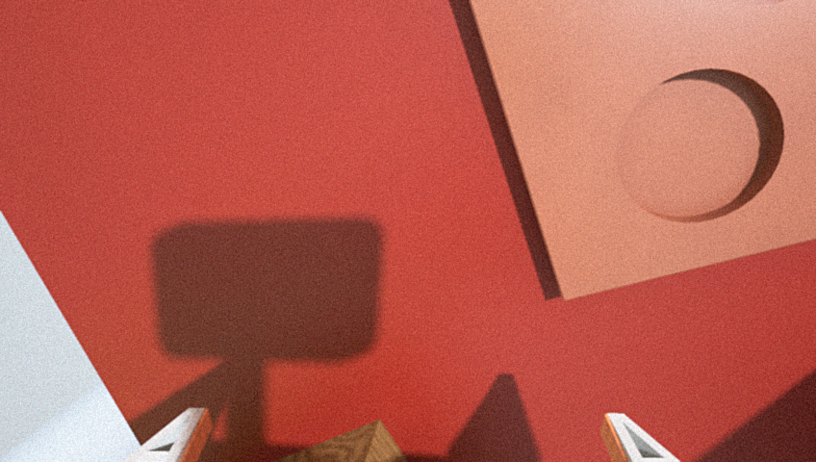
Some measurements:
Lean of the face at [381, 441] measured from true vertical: 0 deg
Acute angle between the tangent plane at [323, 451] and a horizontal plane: 90 deg
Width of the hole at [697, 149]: 3.7cm
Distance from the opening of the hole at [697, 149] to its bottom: 0.6cm
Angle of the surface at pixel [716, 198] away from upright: 90 deg
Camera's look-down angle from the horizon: 70 deg
